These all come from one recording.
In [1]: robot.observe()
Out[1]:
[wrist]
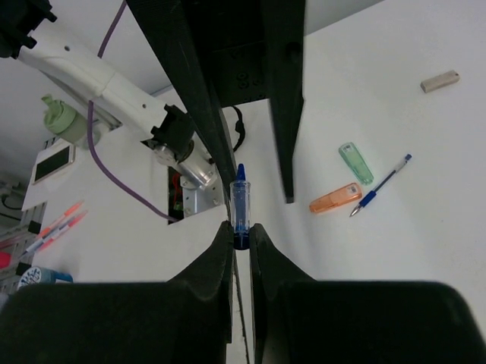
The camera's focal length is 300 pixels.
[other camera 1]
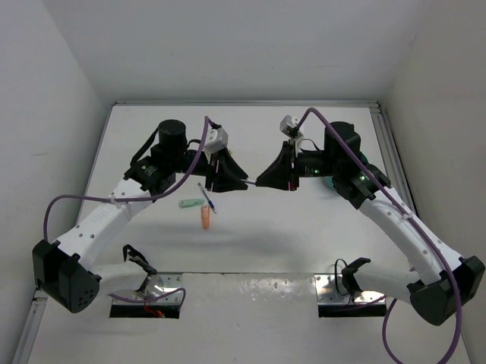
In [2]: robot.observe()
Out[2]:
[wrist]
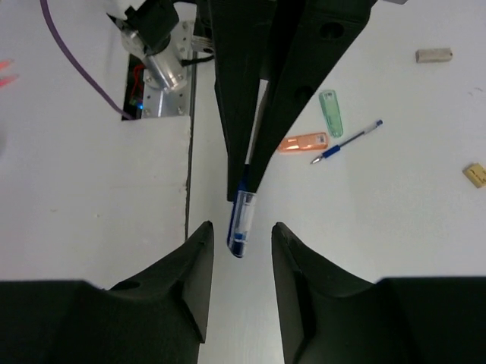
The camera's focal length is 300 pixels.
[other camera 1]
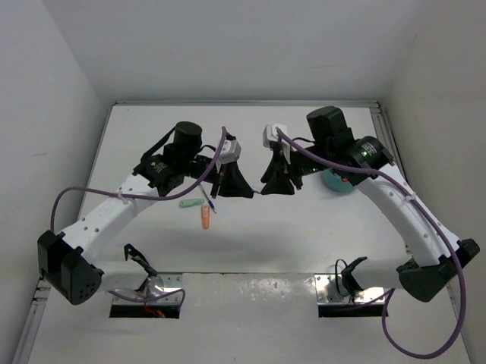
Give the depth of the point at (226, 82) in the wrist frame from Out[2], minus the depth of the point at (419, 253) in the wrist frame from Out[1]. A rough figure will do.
-11 in
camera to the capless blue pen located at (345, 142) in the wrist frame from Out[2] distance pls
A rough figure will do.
19 in
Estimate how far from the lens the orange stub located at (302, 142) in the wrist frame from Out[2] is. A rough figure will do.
19 in
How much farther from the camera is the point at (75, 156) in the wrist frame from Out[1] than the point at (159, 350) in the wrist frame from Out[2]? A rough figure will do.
30 in
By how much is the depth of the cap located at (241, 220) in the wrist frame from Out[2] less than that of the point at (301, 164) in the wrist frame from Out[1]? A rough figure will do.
15 in
